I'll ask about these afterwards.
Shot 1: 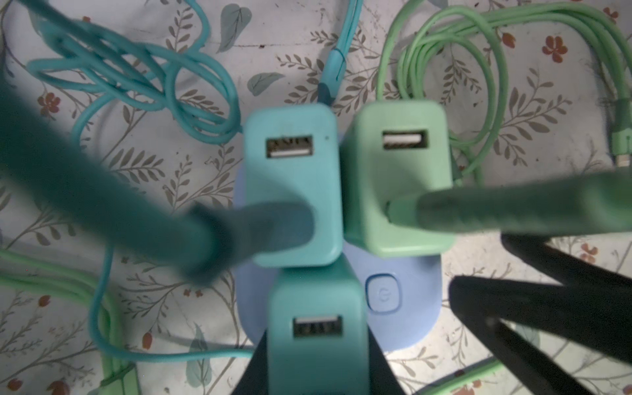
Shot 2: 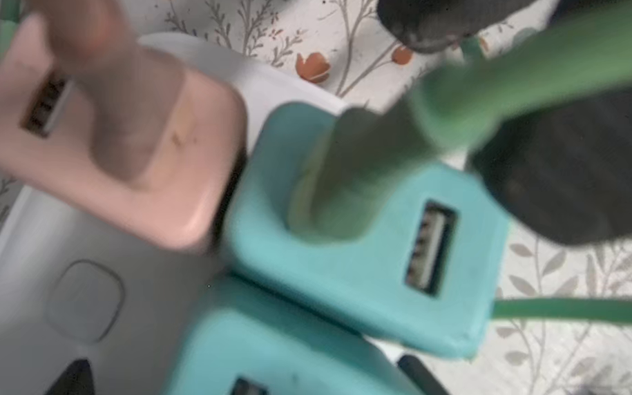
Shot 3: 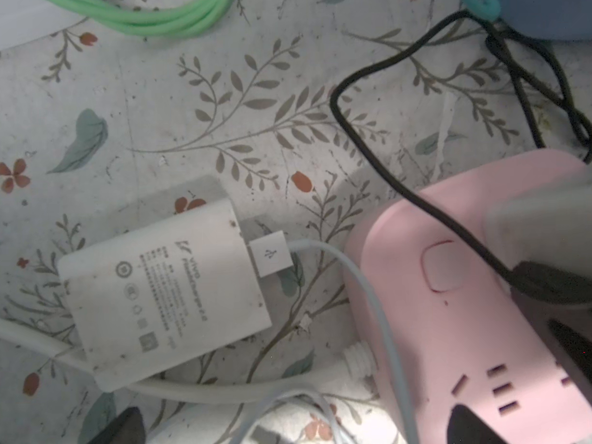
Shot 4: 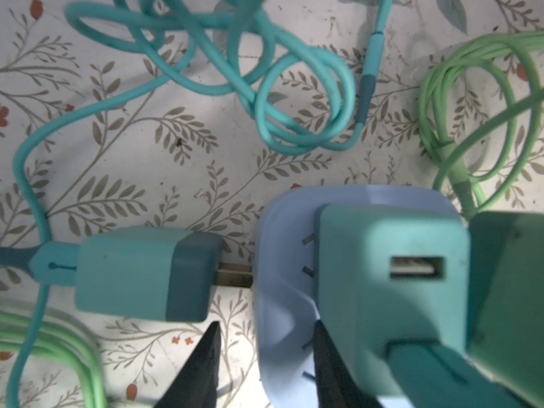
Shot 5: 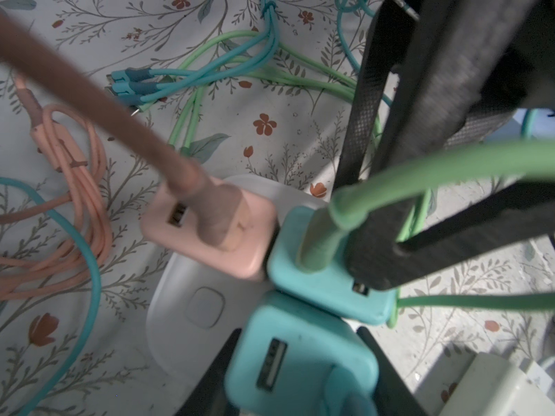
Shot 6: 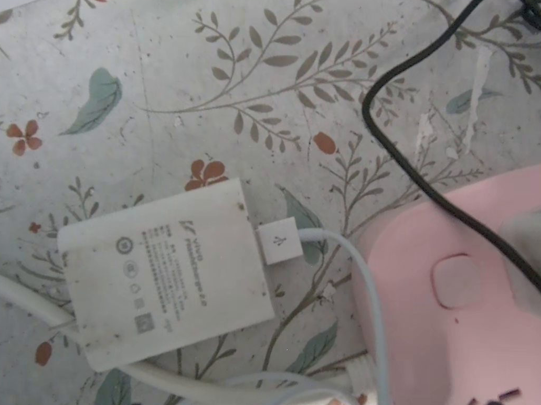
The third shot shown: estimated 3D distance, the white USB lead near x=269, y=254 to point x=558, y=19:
15 cm
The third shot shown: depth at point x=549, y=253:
9 cm
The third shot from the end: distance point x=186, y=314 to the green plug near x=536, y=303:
10 cm
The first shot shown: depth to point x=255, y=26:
14 cm
